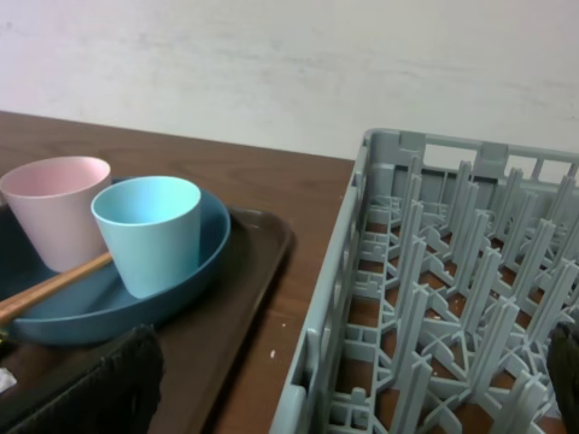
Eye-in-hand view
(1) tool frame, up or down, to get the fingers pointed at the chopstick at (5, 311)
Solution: down
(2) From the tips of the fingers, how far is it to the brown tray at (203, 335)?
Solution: roughly 241 millimetres
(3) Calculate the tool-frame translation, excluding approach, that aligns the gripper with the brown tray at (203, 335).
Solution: left: 111 millimetres, down: 139 millimetres
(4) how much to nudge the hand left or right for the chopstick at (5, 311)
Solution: left: 204 millimetres
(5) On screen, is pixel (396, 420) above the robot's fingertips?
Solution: no
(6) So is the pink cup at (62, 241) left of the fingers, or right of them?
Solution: left
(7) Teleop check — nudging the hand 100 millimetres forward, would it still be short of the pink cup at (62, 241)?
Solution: yes
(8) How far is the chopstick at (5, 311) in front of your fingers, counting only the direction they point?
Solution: roughly 113 millimetres
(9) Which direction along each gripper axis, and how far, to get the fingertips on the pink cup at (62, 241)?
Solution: left: 230 millimetres, down: 78 millimetres, forward: 202 millimetres
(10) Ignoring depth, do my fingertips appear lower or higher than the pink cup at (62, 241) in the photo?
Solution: lower
